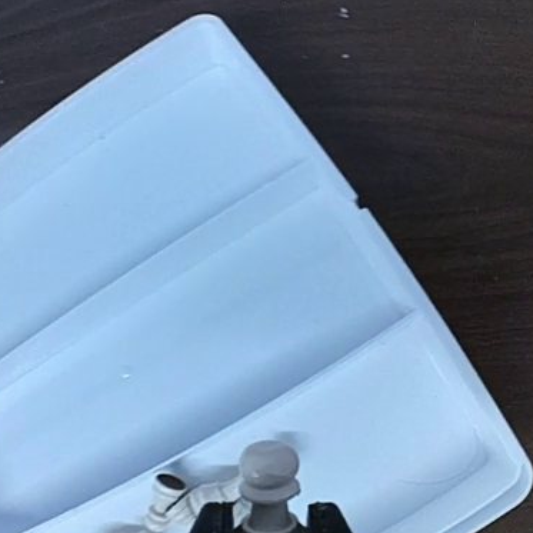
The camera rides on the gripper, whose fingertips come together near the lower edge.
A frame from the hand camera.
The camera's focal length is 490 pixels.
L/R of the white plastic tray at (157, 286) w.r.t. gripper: left
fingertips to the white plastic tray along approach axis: 0.152 m
